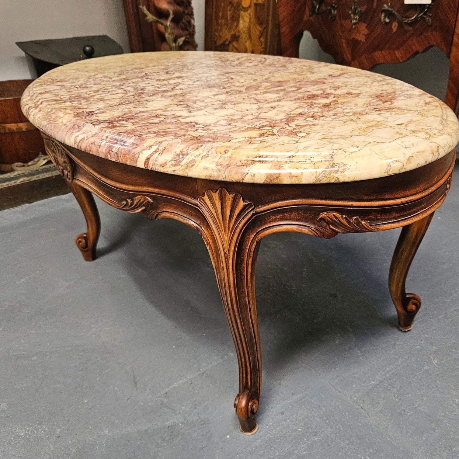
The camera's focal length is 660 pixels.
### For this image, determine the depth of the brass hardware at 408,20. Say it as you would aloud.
One hundred sixty-two centimetres.

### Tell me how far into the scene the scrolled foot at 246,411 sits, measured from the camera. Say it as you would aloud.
One hundred twelve centimetres.

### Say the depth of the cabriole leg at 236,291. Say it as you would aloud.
One hundred five centimetres.

